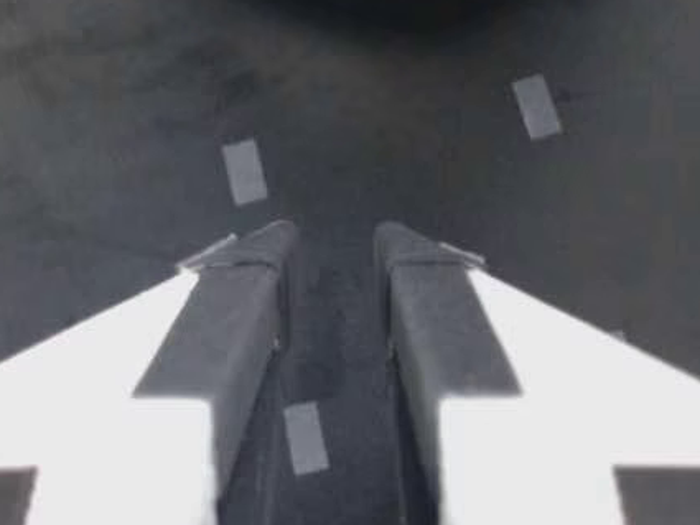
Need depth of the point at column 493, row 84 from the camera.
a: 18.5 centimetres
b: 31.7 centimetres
b

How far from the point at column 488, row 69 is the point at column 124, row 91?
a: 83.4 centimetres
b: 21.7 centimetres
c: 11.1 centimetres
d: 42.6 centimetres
c

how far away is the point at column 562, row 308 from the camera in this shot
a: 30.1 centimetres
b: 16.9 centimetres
a

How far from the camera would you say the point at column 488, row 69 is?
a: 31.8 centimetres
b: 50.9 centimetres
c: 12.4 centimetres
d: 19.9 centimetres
a

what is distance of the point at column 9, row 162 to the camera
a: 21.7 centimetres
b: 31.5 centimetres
b

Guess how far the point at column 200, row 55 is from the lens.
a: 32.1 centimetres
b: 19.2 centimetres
a

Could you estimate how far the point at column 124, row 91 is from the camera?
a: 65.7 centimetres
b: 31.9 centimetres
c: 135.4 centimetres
b

